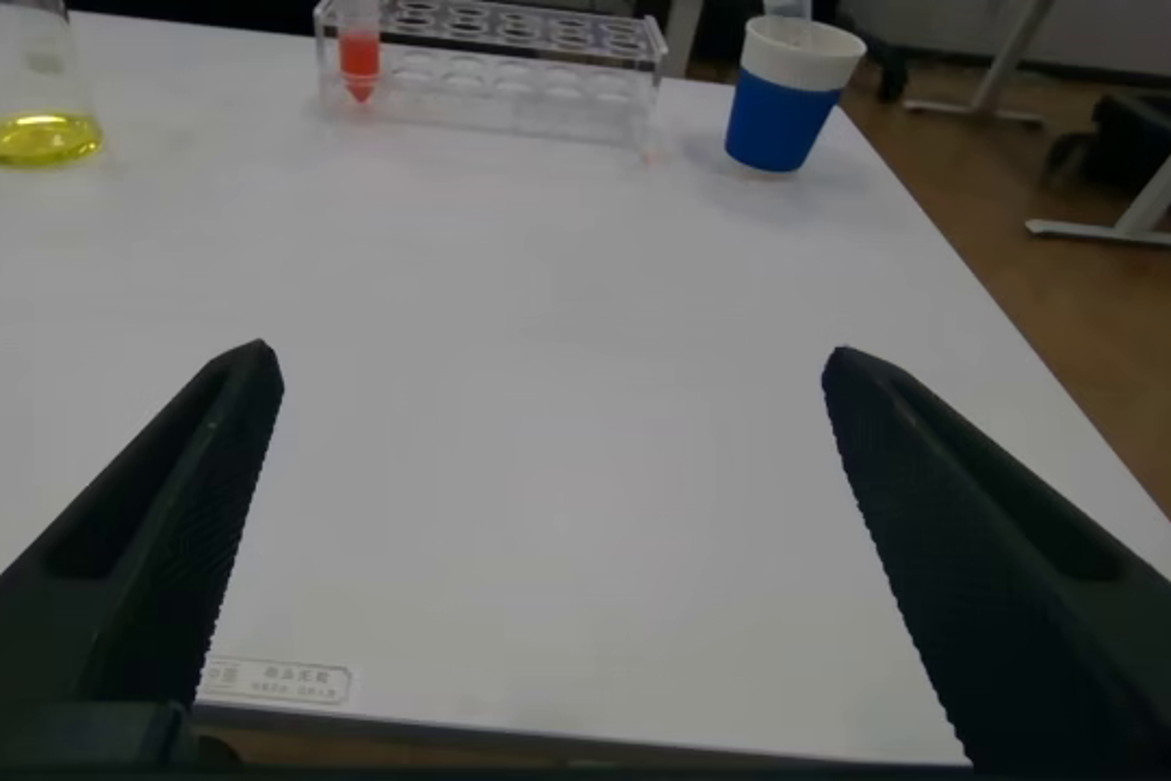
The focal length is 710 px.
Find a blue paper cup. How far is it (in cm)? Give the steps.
Location: (801, 55)
Edge pixels: (737, 86), (833, 104)
Span in the image = √((833 - 737)² + (104 - 86)²) = 98 px
Real span ≈ 6.3 cm
Distance = focal length · real span / span in the image = 710 · 6.3 / 98 = 45.6 cm
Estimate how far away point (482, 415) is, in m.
0.310
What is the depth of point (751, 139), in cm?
49.0
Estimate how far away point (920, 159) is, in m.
2.324
